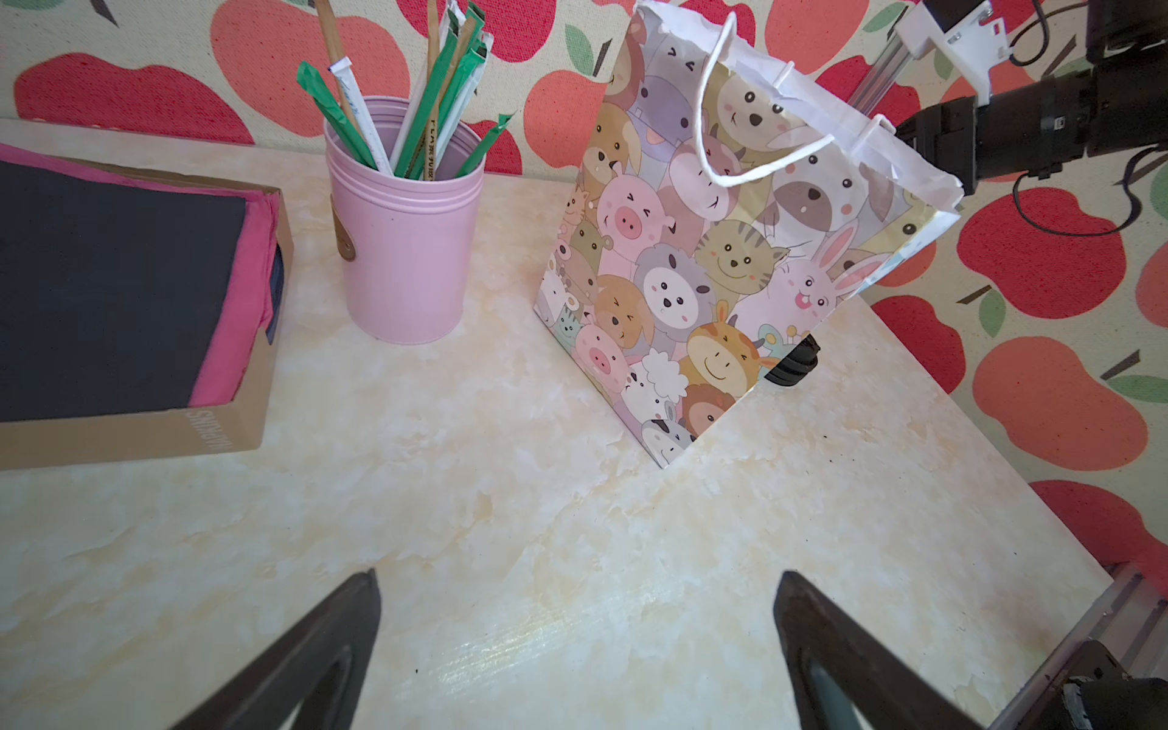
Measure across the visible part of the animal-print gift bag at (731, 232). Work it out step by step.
Actual span ≈ 20.7 cm
Endpoints: (608, 87), (813, 328)
Span in pixels = √((813 − 608)² + (328 − 87)²) = 316 px
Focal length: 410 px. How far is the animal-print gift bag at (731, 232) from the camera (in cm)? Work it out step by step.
Distance = focal length × actual span ÷ span in pixels = 410 × 20.7 ÷ 316 = 26.9 cm
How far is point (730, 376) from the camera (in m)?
0.30
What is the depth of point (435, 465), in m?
0.32
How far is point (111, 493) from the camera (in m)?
0.25
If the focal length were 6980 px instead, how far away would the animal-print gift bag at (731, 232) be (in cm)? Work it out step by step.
Distance = focal length × actual span ÷ span in pixels = 6980 × 20.7 ÷ 316 = 457.2 cm
